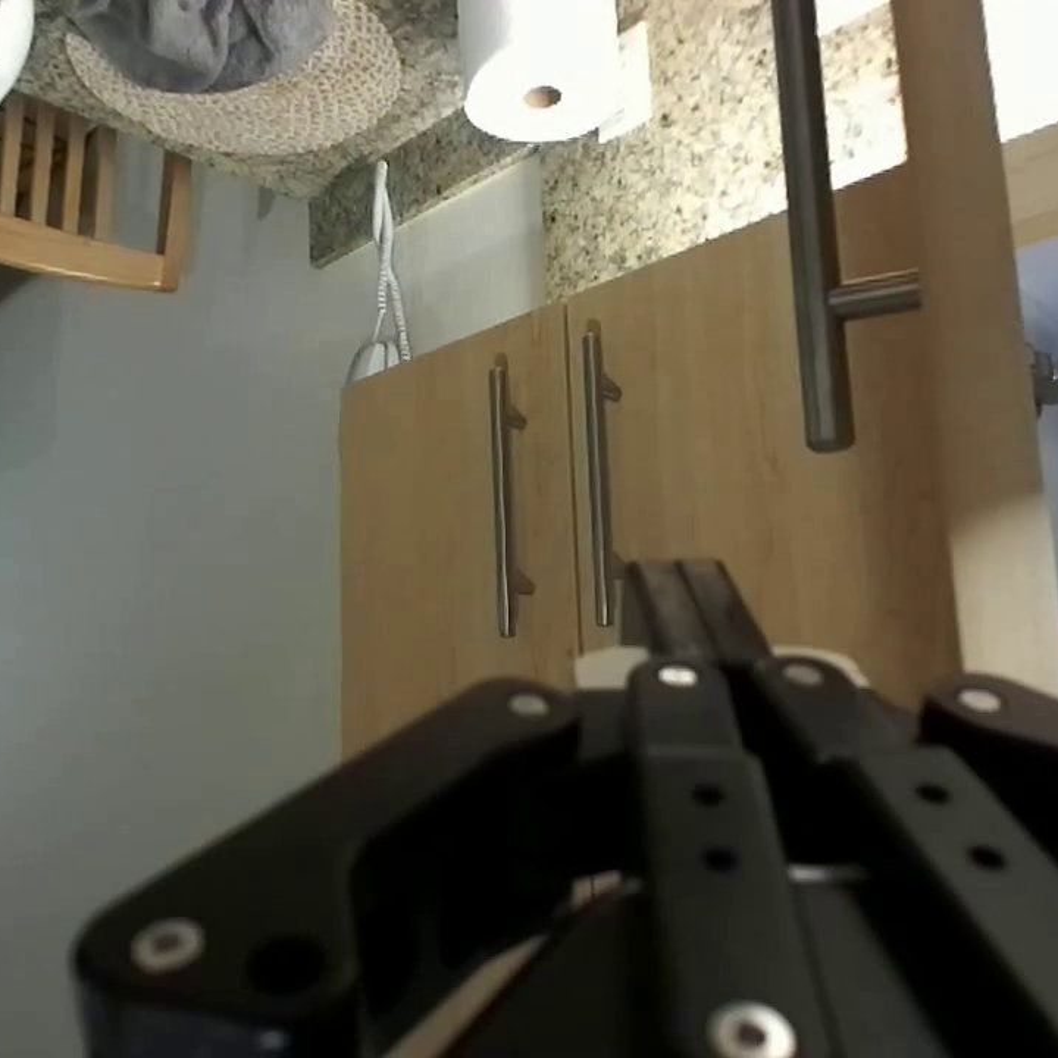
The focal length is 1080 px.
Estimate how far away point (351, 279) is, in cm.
157.8
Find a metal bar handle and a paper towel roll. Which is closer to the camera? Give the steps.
Metal bar handle: at (597, 387), depth ≈ 76.4 cm
Paper towel roll: at (538, 46), depth ≈ 95.4 cm
Compare the depths: 76.4 < 95.4
Closer to the camera: metal bar handle
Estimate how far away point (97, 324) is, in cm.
221.6
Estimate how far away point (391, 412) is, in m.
0.947
